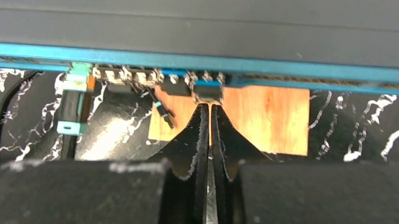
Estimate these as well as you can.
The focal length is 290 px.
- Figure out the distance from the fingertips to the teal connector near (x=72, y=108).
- 0.066 metres
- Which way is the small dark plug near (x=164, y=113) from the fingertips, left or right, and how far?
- 0.065 metres to the left
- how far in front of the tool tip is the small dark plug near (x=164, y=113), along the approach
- 0.137 metres
